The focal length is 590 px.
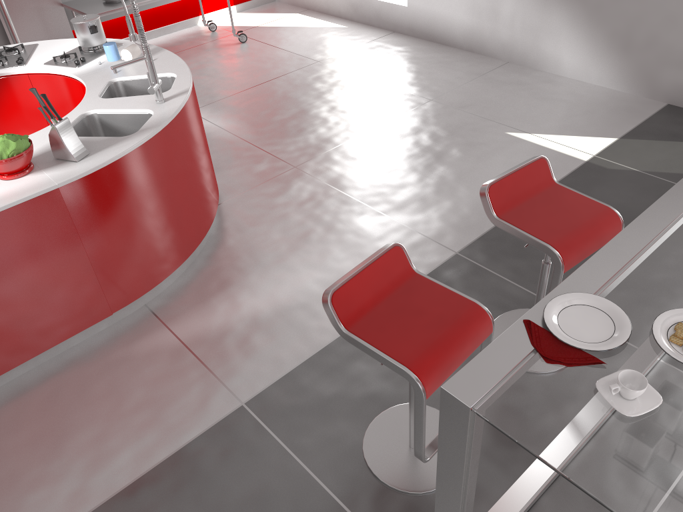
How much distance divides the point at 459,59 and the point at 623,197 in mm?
2630

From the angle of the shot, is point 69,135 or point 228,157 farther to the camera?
point 228,157

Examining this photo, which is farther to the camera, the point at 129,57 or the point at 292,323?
the point at 129,57

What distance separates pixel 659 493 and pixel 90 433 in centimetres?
227

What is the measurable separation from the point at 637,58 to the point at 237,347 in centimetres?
394

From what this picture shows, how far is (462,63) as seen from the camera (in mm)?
5666

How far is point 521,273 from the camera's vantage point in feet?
10.6

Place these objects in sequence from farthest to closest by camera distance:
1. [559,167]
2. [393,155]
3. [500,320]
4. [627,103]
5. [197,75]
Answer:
1. [197,75]
2. [627,103]
3. [393,155]
4. [559,167]
5. [500,320]

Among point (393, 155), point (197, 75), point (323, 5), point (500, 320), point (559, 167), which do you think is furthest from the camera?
point (323, 5)

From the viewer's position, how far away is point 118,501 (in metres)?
2.34

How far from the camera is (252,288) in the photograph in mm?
3296

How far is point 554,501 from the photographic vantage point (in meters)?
2.21

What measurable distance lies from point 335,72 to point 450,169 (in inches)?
84.2

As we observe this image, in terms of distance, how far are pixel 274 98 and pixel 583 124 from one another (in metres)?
2.63

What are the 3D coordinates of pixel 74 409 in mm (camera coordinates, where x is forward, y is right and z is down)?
(2715, -1226, 706)

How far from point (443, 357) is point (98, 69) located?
3003 millimetres

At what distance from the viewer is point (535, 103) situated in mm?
4869

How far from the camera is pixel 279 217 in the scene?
383 centimetres

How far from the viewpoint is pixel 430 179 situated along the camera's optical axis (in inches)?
160

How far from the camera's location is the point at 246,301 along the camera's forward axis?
127 inches

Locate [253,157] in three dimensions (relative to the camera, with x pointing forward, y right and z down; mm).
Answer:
(4491, -671, -747)

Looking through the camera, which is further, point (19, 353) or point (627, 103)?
point (627, 103)

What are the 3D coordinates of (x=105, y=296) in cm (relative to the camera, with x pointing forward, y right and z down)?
(300, -119, 20)
